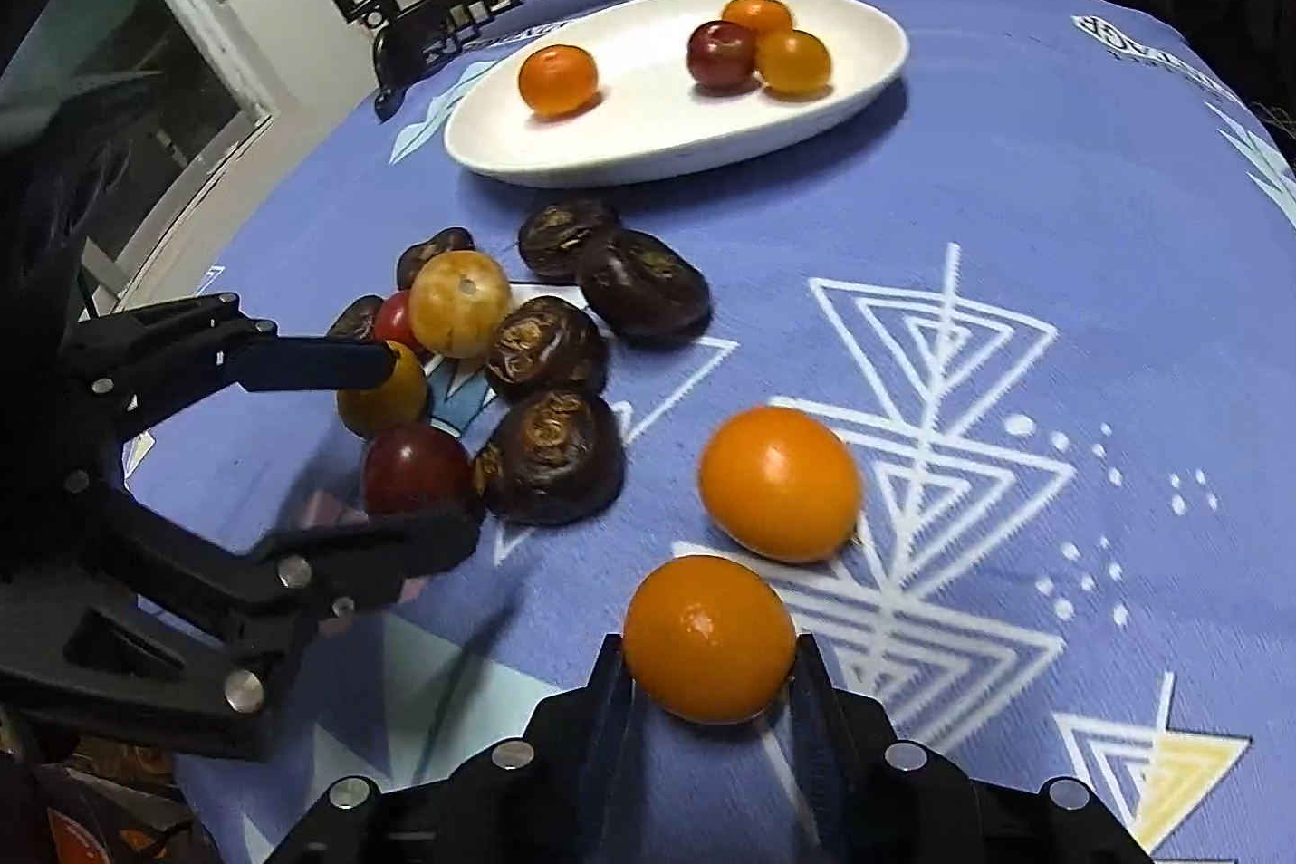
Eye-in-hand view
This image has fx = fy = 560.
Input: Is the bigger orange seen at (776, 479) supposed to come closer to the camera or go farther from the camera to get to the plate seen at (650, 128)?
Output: farther
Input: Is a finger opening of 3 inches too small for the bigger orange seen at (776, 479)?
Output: nope
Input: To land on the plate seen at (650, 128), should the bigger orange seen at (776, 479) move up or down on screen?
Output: up
